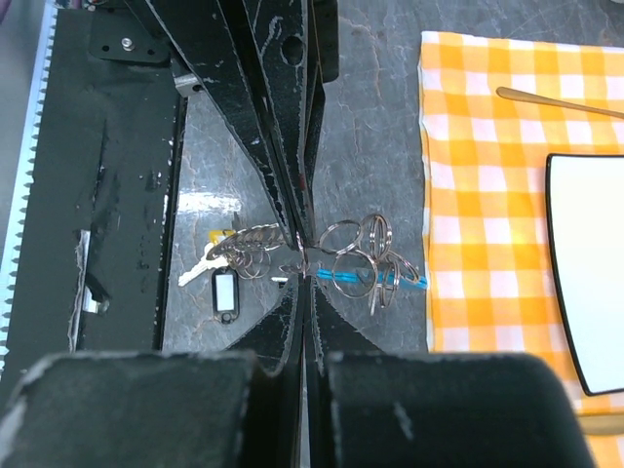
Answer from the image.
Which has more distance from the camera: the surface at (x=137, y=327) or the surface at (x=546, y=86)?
surface at (x=546, y=86)
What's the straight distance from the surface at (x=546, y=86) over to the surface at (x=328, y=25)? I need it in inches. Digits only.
13.3
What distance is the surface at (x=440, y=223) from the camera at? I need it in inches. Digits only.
13.7
